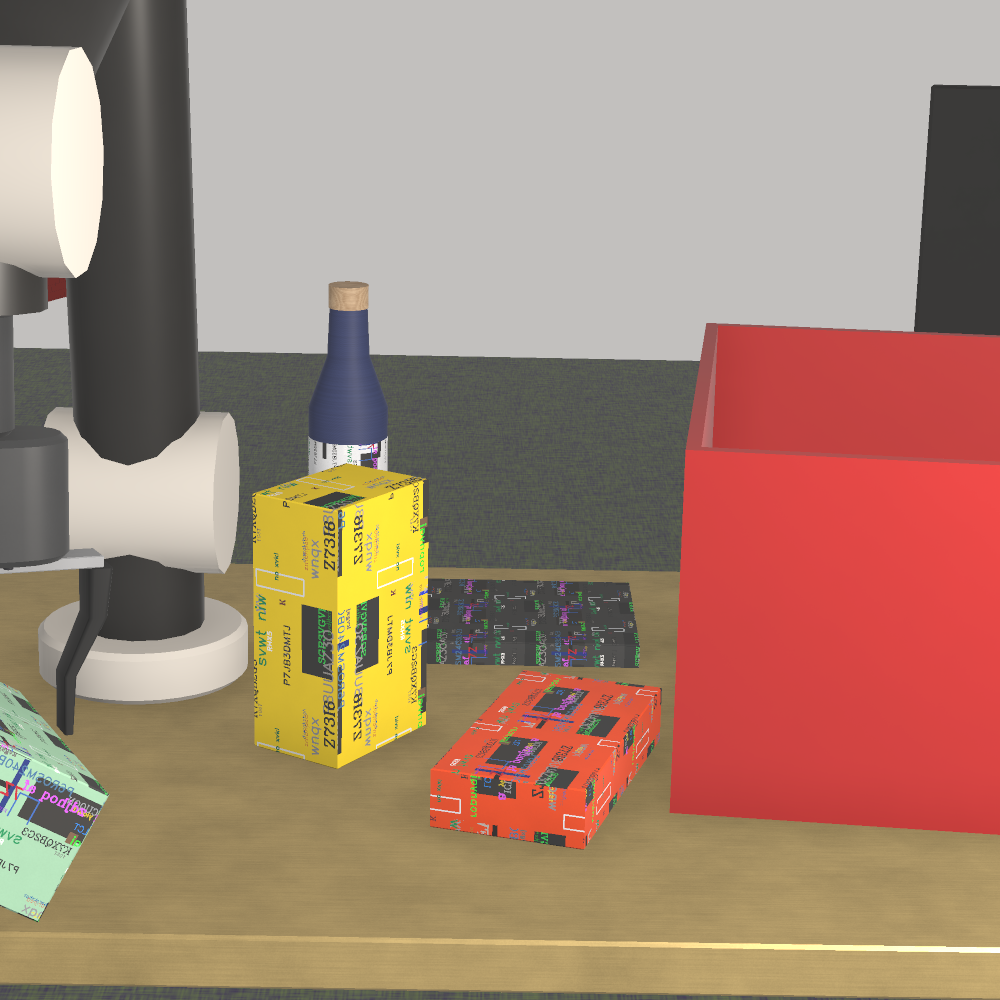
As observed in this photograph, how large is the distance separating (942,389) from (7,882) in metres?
0.840

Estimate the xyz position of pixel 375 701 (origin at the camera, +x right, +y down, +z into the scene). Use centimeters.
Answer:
(-7.7, 12.5, 140.5)

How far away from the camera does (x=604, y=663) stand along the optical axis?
5.155 ft

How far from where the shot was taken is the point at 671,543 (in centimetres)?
445.8

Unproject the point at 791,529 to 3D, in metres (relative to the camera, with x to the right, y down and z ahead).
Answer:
(0.164, 0.017, 1.276)

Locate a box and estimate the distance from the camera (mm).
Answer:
(546, 759), 1310 mm

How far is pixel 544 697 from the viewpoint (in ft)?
4.620

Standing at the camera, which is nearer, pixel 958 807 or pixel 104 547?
pixel 958 807

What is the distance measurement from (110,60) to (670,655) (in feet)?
1.857

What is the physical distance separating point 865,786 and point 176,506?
1.555ft

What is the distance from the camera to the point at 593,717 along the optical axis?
1.377 m

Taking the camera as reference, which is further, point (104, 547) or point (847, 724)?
point (104, 547)

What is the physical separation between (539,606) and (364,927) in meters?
0.500

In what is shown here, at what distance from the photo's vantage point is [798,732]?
1.308 metres

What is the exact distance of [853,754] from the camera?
1307 mm

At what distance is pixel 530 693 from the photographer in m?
1.415

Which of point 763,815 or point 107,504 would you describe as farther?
point 107,504

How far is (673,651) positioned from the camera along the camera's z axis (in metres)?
1.607
